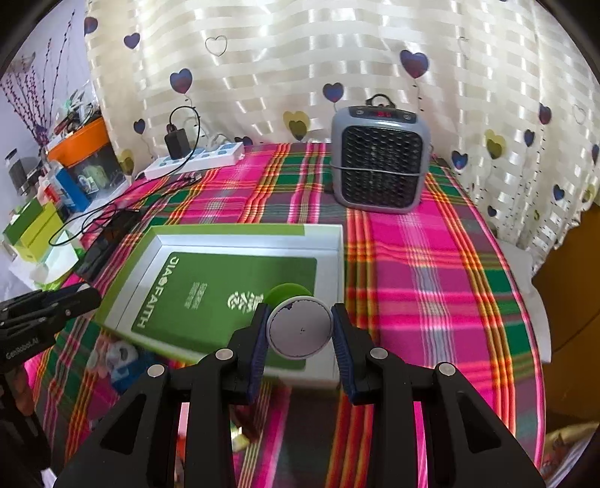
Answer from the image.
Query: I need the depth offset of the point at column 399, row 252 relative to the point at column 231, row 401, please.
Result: Depth difference is 175 mm.
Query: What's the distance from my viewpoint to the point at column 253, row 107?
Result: It's 433 mm away.
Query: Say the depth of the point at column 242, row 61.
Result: Roughly 347 mm.
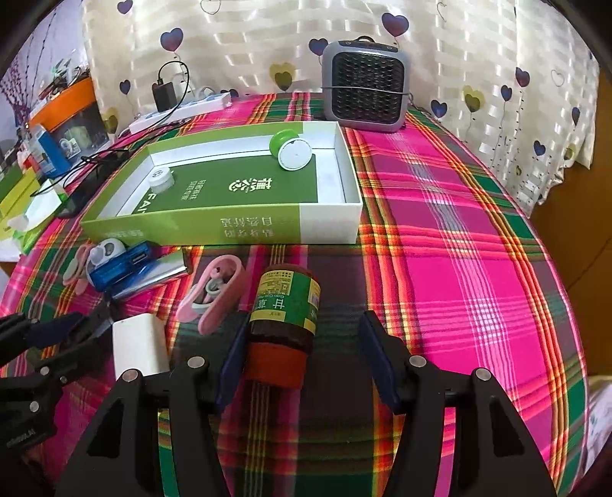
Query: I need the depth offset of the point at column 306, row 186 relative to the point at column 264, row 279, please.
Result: Depth difference is 88 mm.
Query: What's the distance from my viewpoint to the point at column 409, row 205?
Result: It's 185 mm away.
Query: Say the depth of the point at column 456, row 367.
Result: Roughly 102 mm.
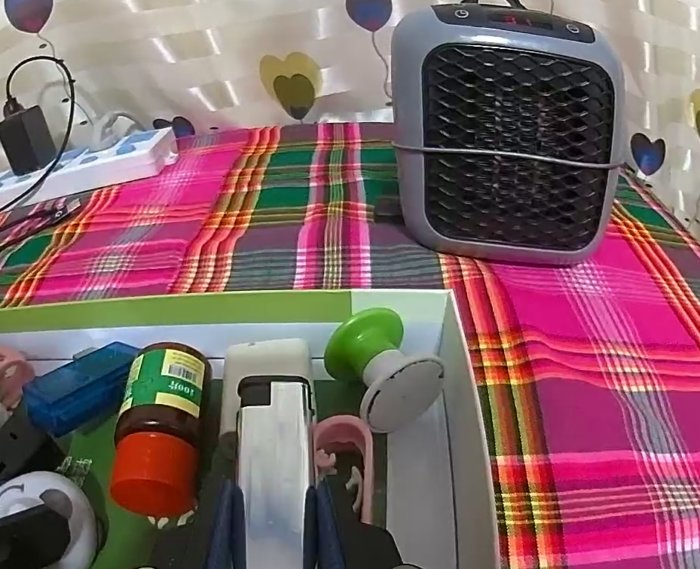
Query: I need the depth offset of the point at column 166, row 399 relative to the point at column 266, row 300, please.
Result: Depth difference is -38 mm.
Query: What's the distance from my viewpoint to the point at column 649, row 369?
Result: It's 181 mm away.
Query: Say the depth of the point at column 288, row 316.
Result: Roughly 175 mm.
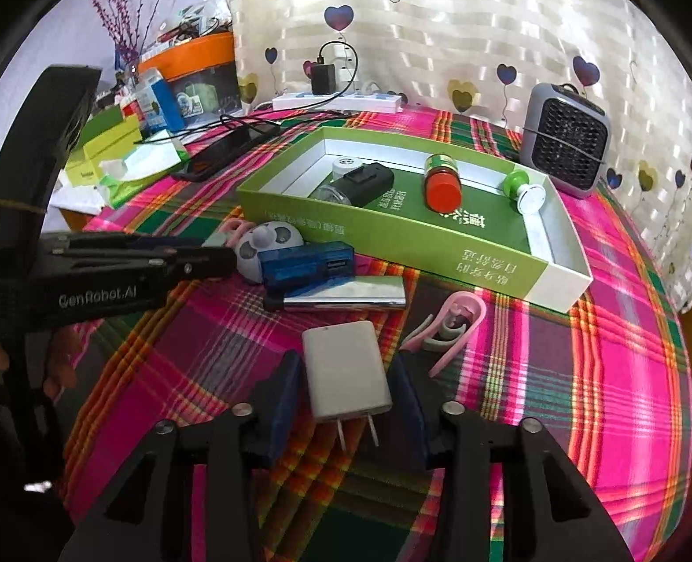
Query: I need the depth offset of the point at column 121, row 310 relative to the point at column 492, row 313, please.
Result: Depth difference is -69 mm.
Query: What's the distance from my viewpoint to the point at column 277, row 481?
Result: It's 89 mm away.
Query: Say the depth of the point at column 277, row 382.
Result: Roughly 90 mm.
